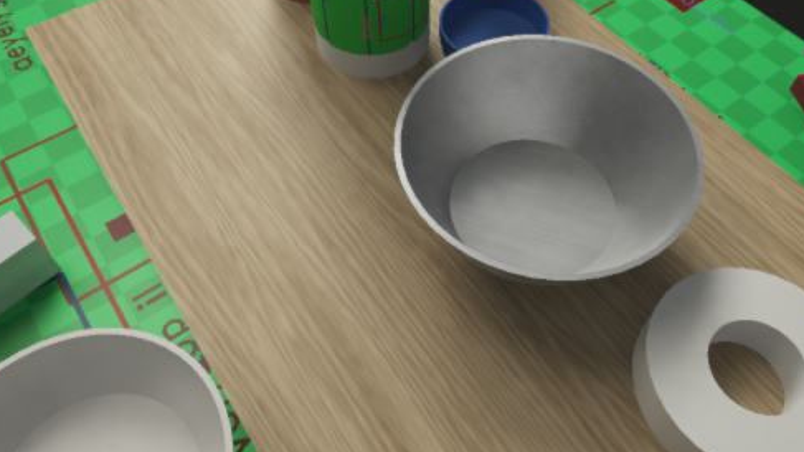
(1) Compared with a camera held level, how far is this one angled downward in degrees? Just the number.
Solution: 59
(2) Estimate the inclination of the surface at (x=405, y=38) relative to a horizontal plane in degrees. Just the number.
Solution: 90
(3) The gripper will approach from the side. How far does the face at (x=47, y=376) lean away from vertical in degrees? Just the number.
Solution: 31
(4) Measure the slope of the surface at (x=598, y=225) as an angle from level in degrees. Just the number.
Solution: 0
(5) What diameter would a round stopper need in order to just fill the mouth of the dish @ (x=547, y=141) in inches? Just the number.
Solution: 4
